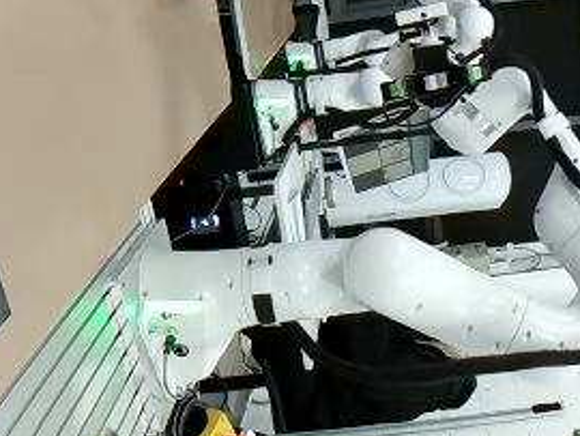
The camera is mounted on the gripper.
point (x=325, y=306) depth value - 104 cm
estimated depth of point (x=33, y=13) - 52 cm
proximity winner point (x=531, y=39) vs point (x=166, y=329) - point (x=166, y=329)
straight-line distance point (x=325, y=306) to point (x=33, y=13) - 63 cm
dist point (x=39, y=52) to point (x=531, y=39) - 478 cm
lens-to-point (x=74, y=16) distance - 59 cm
